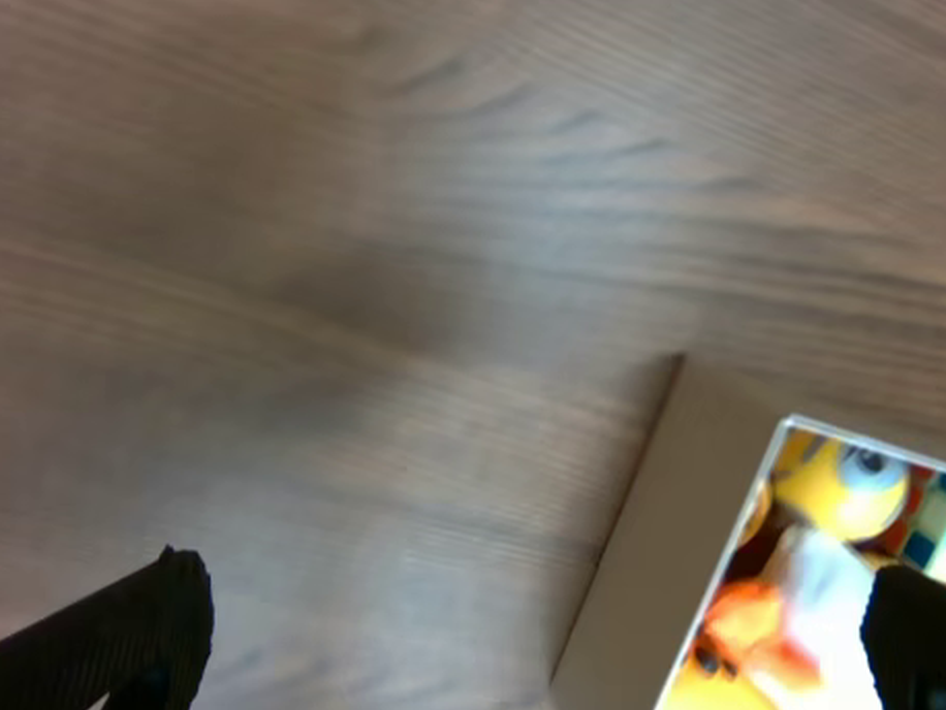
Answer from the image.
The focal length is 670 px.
Move the jaws to point at the orange toy at (726, 686): how far each way? Reply in plain English.
Needs 8.2 centimetres to the right and 19.2 centimetres down to point at the orange toy at (726, 686).
What advance is still needed to bring the fingertips level with the orange toy at (726, 686)? Tell me briefly.
12.9 centimetres from the fingertips.
